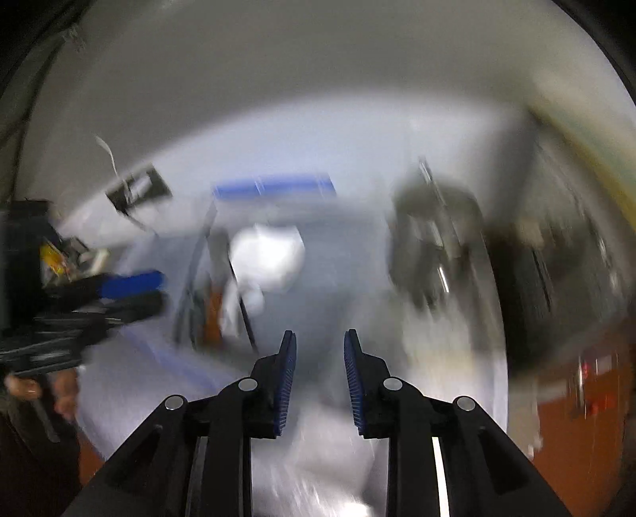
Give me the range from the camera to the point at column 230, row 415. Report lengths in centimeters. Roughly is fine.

6 centimeters

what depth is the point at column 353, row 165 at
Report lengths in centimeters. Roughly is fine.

36 centimeters

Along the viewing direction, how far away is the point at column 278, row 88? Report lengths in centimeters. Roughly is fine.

28 centimeters

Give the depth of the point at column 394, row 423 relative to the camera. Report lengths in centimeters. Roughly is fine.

6 centimeters

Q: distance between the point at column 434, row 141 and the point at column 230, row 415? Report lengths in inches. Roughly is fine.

15 inches

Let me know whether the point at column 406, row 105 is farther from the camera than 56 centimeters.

No

